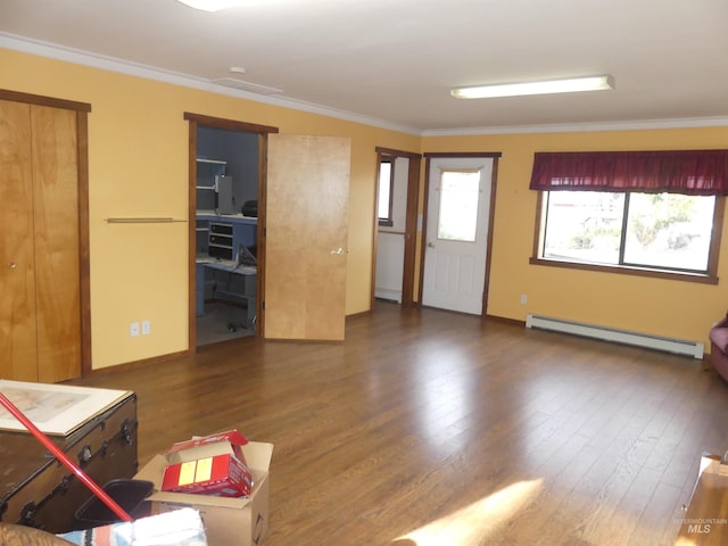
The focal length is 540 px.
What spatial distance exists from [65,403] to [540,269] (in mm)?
5500

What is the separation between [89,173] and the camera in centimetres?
394

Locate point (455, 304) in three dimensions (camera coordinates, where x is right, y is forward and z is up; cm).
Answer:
(122, 714, -42)

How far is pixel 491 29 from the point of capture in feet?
9.50

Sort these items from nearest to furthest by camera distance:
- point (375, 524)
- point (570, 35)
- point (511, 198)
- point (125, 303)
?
point (375, 524), point (570, 35), point (125, 303), point (511, 198)

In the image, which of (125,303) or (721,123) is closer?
(125,303)

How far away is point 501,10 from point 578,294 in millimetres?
4212

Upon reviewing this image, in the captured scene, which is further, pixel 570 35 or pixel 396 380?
pixel 396 380

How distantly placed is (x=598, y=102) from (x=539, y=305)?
8.29 ft

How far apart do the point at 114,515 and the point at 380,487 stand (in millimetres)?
1353

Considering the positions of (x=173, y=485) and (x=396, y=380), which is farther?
(x=396, y=380)

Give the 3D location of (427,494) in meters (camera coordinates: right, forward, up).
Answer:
(0.32, 2.72, -1.12)

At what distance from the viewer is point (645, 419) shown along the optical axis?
12.4ft

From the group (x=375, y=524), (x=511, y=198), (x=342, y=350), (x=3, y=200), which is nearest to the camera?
(x=375, y=524)

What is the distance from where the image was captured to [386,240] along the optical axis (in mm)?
7609

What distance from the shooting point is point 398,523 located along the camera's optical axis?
2461mm

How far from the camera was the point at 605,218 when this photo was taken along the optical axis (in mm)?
6016

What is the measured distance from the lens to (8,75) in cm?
348

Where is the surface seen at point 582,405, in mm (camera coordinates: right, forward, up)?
(1629, 3986, -986)

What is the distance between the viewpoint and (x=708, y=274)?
17.6 feet

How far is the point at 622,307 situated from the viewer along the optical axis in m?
5.84

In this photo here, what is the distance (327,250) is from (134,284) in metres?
1.82

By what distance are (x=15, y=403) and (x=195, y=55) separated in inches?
108
